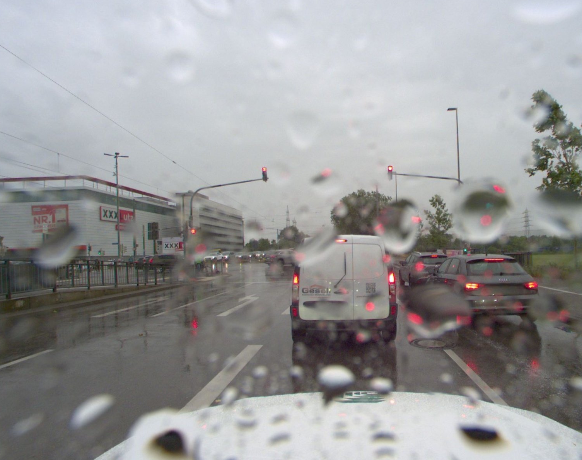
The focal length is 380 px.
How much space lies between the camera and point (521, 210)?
799 inches

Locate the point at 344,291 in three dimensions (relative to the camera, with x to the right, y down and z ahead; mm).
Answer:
(874, 945, 5773)

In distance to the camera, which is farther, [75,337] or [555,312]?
[75,337]

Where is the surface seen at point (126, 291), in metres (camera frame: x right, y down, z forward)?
(-5.89, 2.30, 14.91)

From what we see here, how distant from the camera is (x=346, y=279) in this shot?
5.78m

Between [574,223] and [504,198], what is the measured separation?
6270mm

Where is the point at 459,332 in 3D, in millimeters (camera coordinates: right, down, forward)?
(3249, 1933, 6653)

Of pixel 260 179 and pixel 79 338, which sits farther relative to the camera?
pixel 260 179

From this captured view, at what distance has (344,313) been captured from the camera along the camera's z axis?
5.73 metres

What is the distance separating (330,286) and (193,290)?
64.4ft

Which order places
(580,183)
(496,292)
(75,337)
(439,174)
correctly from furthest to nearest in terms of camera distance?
(439,174) → (580,183) → (75,337) → (496,292)

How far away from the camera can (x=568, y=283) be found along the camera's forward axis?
1162 centimetres

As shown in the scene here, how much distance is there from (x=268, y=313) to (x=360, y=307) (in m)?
1.42

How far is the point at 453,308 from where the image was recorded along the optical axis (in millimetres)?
7177

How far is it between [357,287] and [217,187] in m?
19.6

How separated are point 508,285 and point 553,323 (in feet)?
3.75

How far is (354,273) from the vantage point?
19.0 feet

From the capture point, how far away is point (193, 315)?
24.0m

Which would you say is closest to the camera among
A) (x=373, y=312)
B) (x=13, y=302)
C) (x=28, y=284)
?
(x=373, y=312)

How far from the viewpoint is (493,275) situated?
677 centimetres

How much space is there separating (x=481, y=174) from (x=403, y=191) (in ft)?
15.6

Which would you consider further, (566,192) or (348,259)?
(566,192)

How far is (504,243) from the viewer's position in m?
20.7
